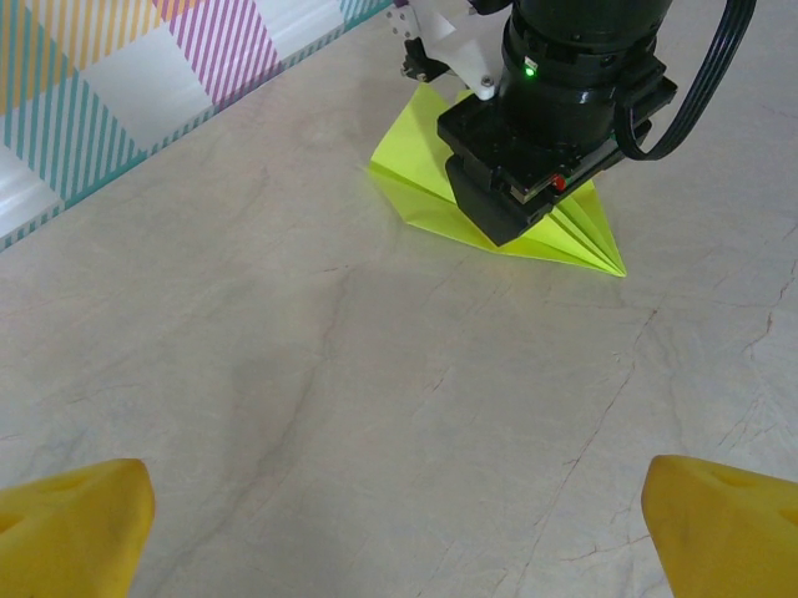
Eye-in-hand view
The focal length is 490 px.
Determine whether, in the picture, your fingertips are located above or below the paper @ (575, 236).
The fingertips appear below the paper @ (575, 236) in the picture.
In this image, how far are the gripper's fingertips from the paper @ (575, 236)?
Around 236 mm, I'd say.
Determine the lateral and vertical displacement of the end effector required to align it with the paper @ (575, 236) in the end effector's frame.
Move 109 mm right and 20 mm down.
